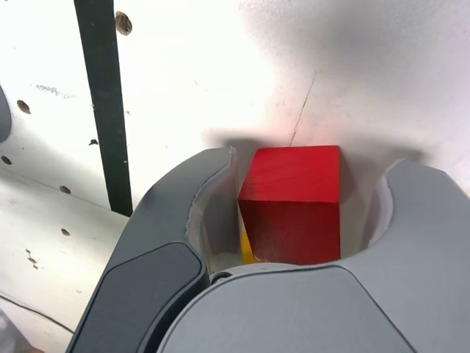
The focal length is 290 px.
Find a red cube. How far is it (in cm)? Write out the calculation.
Position in the image: (289, 194)
Opposite edges: (239, 205), (339, 205)
Size in pixels = 339 − 239 = 100 px
Actual size ≈ 3.7 cm
Depth = focal length × actual size / size in pixels = 290 × 3.7 / 100 = 10.7 cm
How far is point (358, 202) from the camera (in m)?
0.149
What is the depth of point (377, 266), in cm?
6.0
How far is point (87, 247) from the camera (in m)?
0.273
